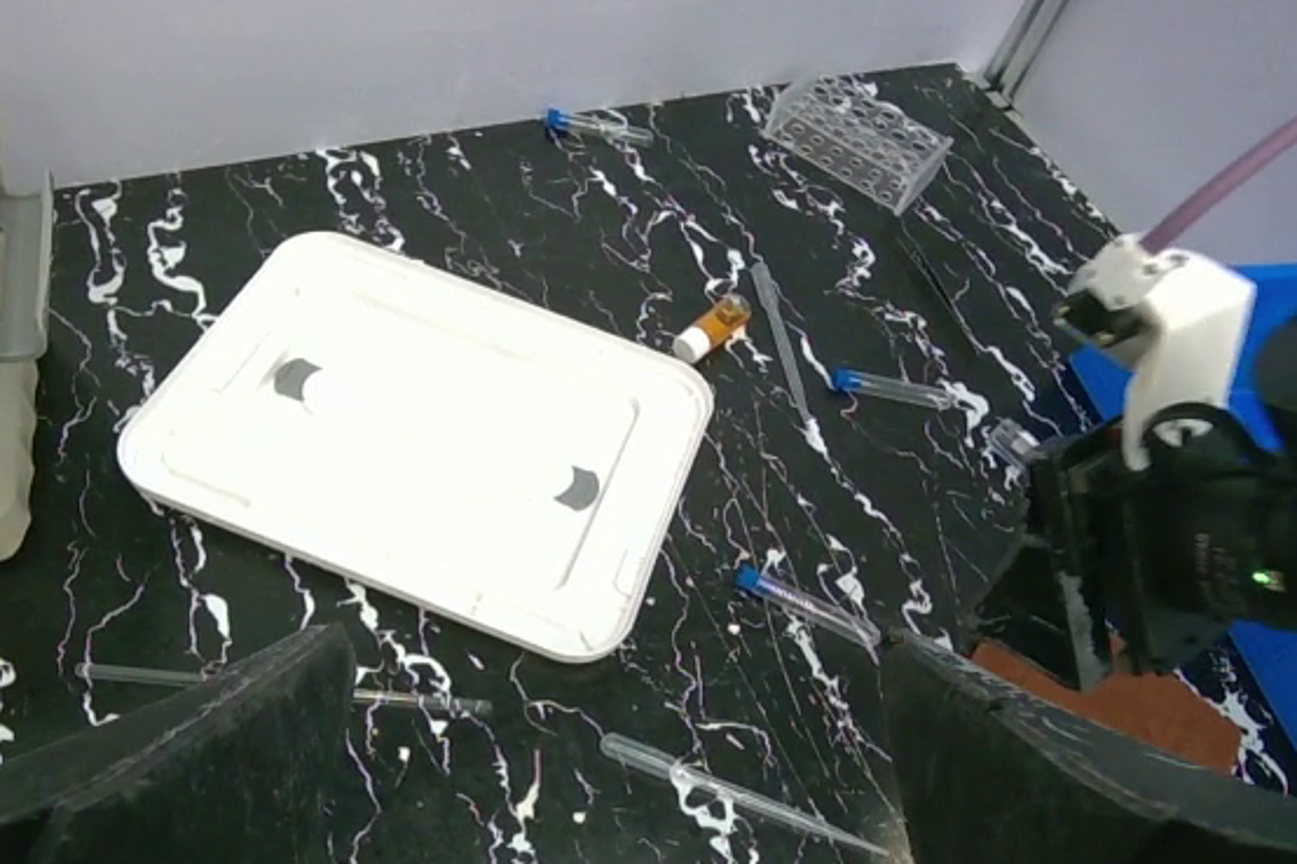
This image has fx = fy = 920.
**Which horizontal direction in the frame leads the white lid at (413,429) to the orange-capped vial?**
right

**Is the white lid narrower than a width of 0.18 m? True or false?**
False.

